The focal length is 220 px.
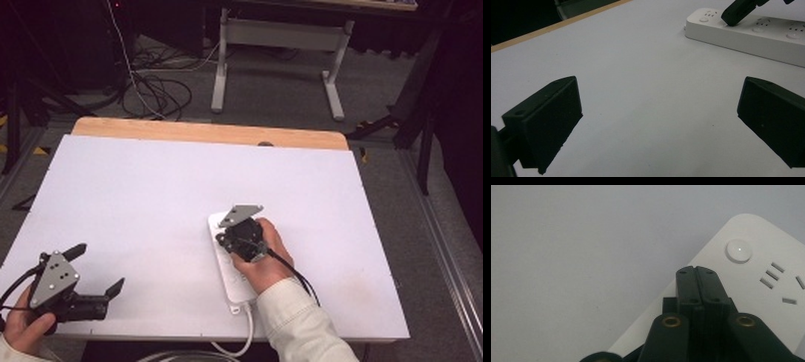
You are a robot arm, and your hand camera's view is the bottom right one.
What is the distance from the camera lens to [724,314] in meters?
0.071

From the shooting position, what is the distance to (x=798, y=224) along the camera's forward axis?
0.554ft

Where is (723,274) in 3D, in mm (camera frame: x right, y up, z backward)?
(41, -1, -117)

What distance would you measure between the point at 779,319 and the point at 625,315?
0.087 m

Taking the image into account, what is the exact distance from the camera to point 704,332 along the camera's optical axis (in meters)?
0.073

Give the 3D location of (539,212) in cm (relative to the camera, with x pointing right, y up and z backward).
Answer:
(-8.1, 4.7, -17.6)

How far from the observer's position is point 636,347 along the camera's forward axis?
0.098 metres

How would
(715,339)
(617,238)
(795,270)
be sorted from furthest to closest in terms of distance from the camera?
(617,238) → (795,270) → (715,339)

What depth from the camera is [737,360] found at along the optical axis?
0.061m

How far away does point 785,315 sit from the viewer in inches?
4.18

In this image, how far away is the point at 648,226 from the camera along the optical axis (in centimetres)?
16.9

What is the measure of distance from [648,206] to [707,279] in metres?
0.110

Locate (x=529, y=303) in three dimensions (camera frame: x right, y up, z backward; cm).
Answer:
(-7.3, -1.9, -14.6)

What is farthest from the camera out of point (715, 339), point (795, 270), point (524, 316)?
point (524, 316)

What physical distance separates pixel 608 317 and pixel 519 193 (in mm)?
125

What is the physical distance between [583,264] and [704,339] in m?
0.108

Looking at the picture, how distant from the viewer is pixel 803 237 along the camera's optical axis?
16.4 centimetres

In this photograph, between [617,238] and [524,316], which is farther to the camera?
[617,238]

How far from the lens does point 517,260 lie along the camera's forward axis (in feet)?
0.521

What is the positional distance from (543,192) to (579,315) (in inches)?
4.22

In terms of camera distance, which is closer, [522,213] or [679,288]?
[679,288]

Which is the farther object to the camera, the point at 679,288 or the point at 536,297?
the point at 536,297

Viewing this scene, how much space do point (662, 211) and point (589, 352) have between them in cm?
11.4
